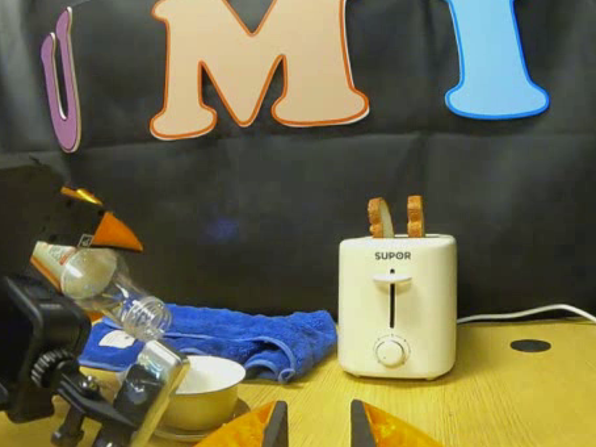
A gripper closing on the white toaster near 395,270 needs an opening of about 11.9 centimeters.
The white toaster near 395,270 sits 40.1 centimeters from the camera.
The real-world distance between the blue towel near 278,346 and the white toaster near 395,270 is approximately 15.8 centimeters.
